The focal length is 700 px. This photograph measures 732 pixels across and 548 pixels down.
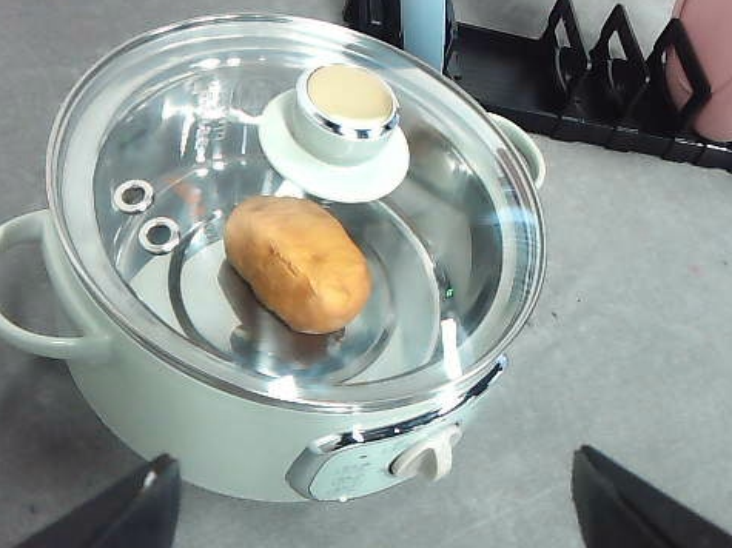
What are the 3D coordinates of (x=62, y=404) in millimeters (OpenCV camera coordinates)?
(-170, 73, 396)

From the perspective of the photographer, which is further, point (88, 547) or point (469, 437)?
point (469, 437)

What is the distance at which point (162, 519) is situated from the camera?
0.115m

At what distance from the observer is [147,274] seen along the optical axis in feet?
1.306

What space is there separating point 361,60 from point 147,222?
0.156 meters

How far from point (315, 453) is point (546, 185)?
388mm

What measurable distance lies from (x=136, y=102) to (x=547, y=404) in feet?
1.059

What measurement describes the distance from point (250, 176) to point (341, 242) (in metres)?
0.086

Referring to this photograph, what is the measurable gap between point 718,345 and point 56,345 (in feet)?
1.609

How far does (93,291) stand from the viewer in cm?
28.7

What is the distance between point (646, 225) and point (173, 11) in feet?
1.476

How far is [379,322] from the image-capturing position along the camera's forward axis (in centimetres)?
43.8

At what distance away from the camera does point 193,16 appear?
2.020ft

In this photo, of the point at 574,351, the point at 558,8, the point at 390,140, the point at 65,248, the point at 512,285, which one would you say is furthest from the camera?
the point at 558,8

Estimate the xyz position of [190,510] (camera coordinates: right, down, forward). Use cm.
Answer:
(-9.6, 12.9, 38.1)

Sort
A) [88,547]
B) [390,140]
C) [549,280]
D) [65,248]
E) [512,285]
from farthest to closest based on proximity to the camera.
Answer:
[549,280]
[512,285]
[390,140]
[65,248]
[88,547]

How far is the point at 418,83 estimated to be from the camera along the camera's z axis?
420 mm

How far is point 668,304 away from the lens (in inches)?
22.37

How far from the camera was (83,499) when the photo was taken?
1.215ft

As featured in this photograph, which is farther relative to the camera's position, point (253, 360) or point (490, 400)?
point (490, 400)

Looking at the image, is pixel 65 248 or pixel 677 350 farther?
pixel 677 350

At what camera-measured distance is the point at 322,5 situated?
67.6cm

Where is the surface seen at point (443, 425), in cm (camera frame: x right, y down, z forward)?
(3.6, 7.1, 32.2)
